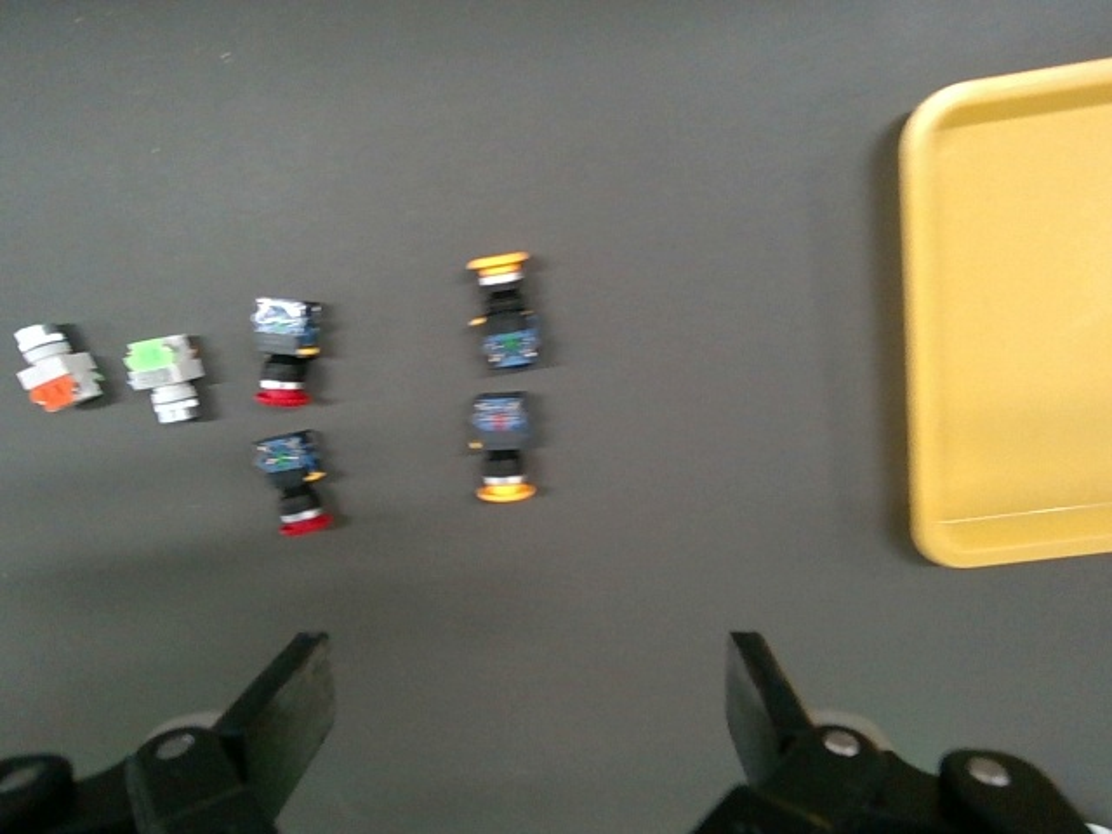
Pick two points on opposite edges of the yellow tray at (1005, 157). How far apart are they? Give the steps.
Real size ≈ 33.0 cm
Edges: (1006, 77), (1006, 562)
Size in pixels = 562 − 77 = 485 px
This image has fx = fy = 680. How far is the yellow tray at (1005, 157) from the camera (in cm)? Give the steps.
Depth = focal length × real size / size in pixels = 680 × 33.0 / 485 = 46.3 cm
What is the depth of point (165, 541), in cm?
55.0
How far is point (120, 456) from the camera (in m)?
0.536
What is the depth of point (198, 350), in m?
0.513
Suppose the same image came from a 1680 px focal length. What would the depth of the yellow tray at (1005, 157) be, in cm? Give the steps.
Depth = focal length × real size / size in pixels = 1680 × 33.0 / 485 = 114.3 cm
